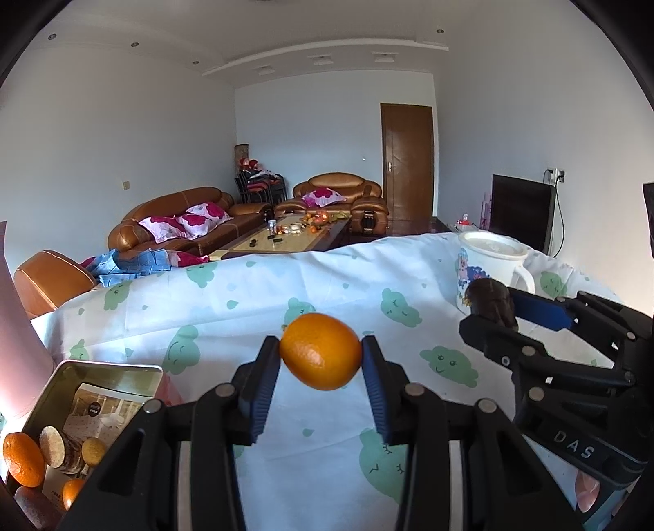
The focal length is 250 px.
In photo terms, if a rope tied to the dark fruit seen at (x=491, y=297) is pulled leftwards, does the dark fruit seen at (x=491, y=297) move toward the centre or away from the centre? Toward the centre.
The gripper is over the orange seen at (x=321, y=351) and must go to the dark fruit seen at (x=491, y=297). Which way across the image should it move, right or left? Right.
